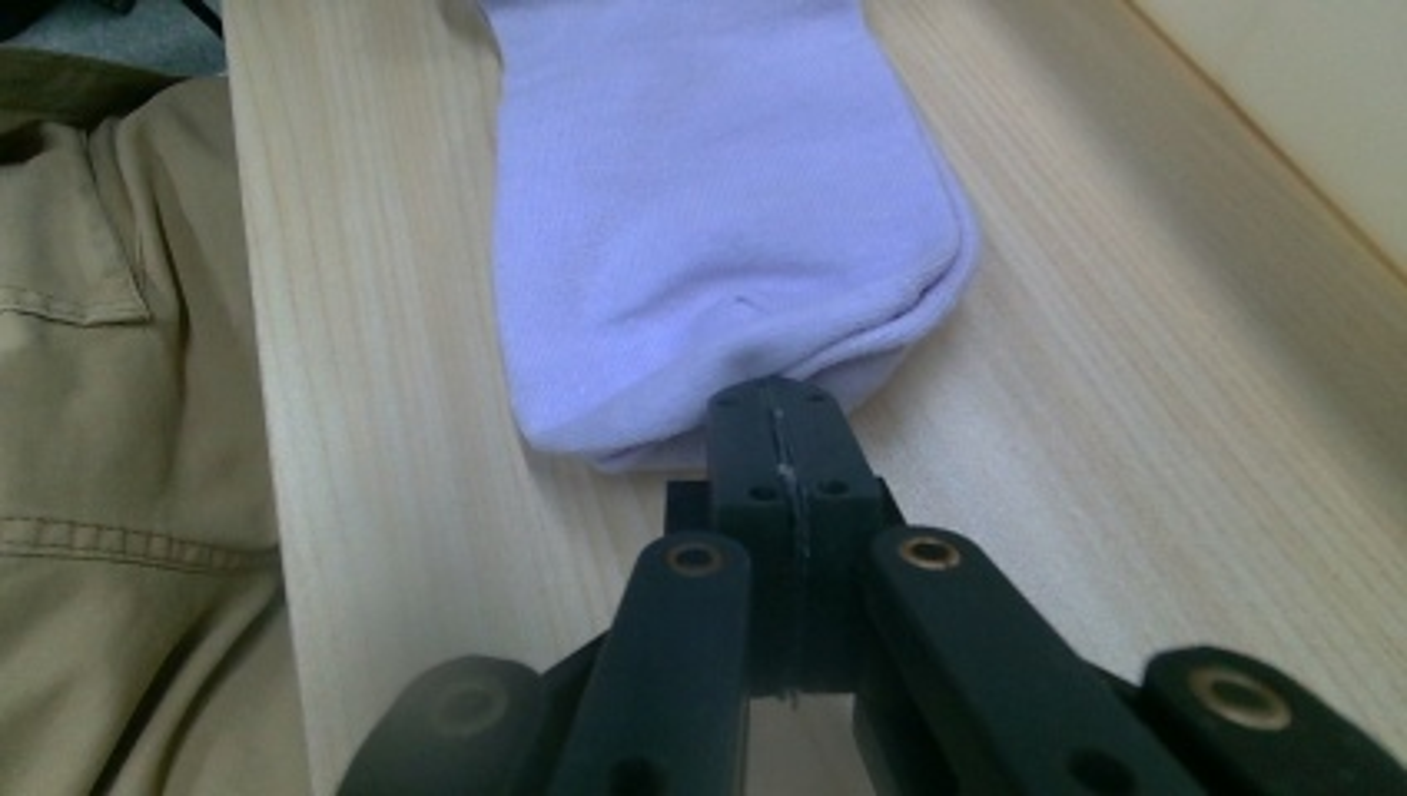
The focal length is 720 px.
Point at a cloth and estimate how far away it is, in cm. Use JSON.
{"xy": [735, 227], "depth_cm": 12.4}
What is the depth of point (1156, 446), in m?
0.115
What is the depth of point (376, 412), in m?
0.136
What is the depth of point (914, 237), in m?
0.113
